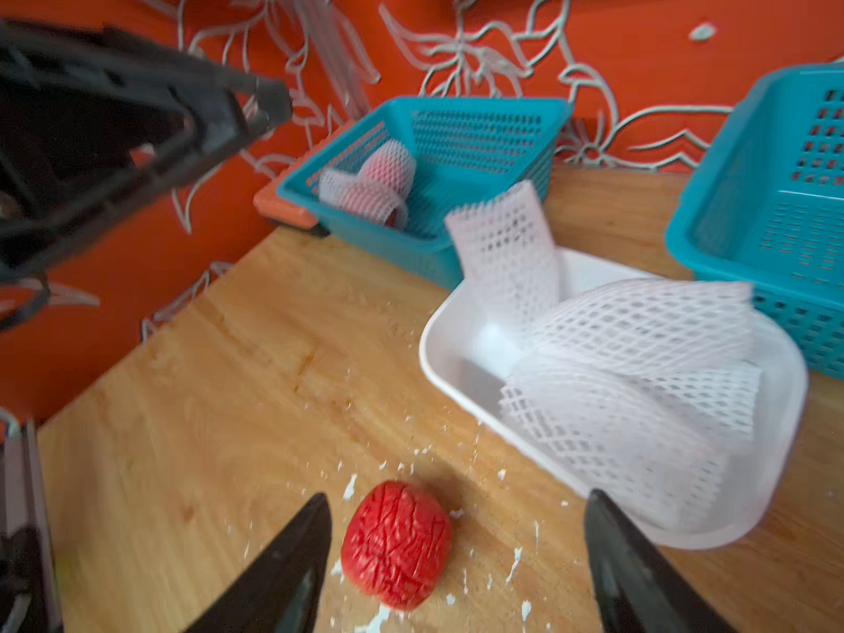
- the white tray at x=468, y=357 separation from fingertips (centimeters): 26
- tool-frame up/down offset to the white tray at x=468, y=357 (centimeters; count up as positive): -11
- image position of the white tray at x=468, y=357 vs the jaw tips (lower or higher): higher
